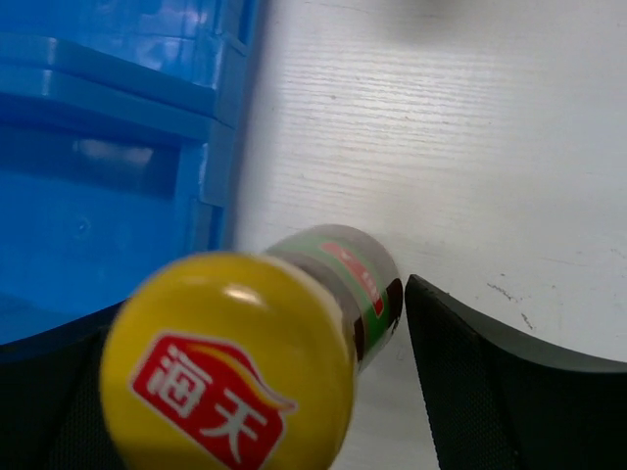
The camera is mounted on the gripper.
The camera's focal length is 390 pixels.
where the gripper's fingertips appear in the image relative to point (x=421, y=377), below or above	above
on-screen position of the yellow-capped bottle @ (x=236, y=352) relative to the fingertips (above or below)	below
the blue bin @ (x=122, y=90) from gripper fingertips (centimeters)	10.5
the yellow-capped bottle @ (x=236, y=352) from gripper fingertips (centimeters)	8.1
